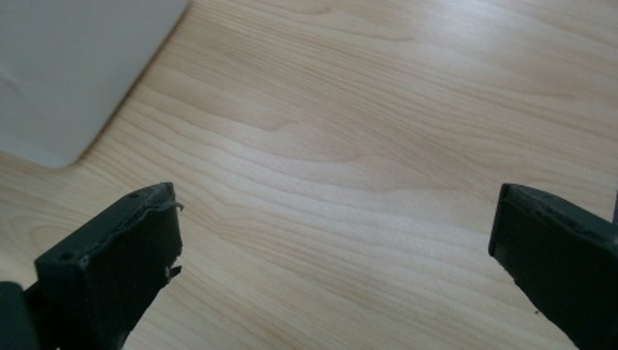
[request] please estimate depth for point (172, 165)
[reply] I'd say 19.6 cm.
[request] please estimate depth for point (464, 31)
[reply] I'd say 22.5 cm.
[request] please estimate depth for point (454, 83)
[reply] I'd say 21.2 cm.
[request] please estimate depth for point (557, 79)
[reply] I'd say 21.2 cm.
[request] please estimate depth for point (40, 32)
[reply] I'd say 14.4 cm.
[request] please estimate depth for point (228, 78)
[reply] I'd say 21.5 cm.
